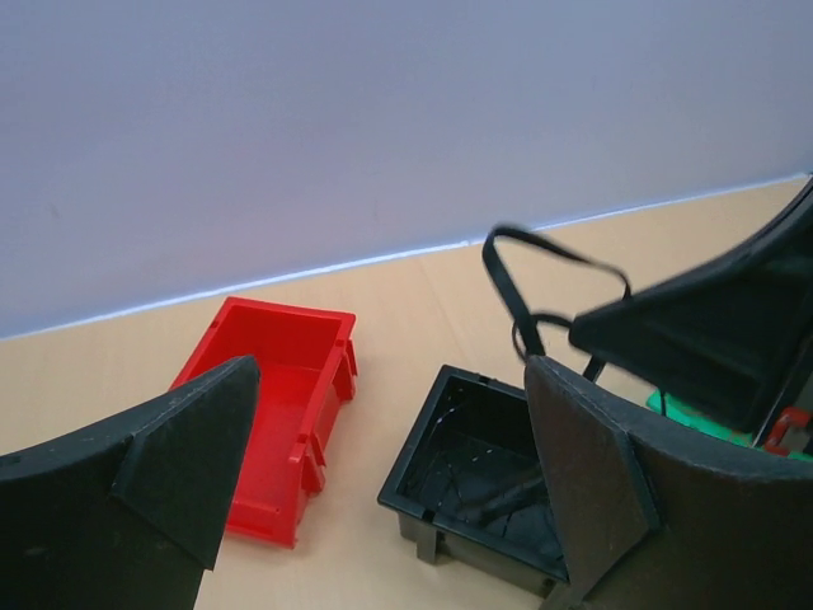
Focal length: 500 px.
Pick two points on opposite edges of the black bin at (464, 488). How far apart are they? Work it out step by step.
True size ≈ 12.6 cm
Opposite edges: (465, 562), (516, 387)
Size in pixels = √((516 − 465)² + (562 − 387)²) = 182 px
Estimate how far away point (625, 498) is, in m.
0.083
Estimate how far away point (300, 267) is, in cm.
57.5
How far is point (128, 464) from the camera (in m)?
0.082
